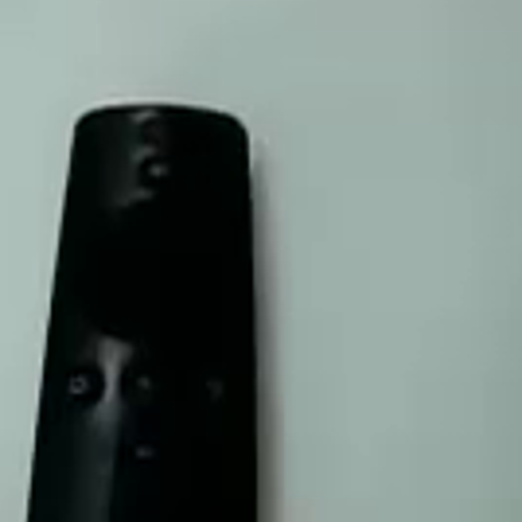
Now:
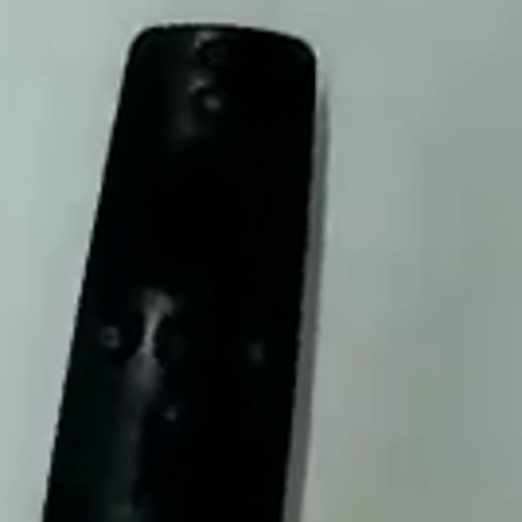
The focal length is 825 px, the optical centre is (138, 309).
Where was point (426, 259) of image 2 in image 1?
out of view
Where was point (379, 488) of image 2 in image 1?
out of view
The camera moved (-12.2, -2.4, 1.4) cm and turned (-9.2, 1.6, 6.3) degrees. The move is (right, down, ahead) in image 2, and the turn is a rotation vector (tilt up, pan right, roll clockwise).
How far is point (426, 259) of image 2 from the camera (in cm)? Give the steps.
Same point in image 1: out of view, so can't triangulate
Estimated depth: about 15.6 cm
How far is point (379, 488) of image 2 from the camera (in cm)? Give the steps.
Same point in image 1: out of view, so can't triangulate
Estimated depth: about 14.1 cm
